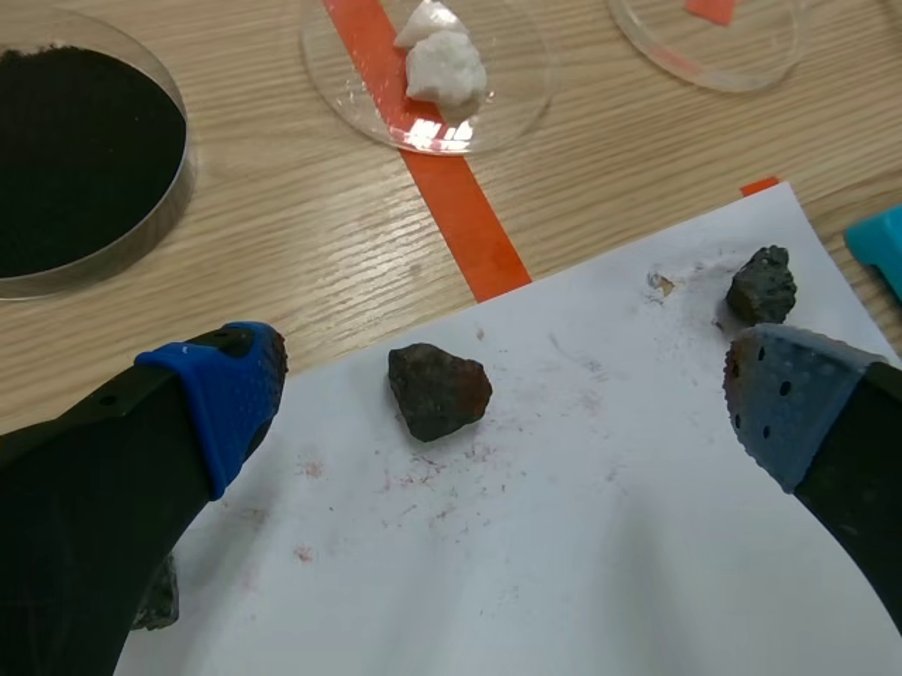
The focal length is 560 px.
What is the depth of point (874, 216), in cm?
20.3
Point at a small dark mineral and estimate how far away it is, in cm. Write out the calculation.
Position in the image: (443, 390)
Opposite edges: (423, 343), (458, 428)
Size in pixels = √((458 - 423)² + (428 - 343)²) = 92 px
Actual size ≈ 2.4 cm
Distance = focal length × actual size / size in pixels = 560 × 2.4 / 92 = 14.6 cm
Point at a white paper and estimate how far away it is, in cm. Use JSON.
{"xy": [594, 531], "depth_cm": 15.3}
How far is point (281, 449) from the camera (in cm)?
14.4
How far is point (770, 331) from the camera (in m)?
0.095
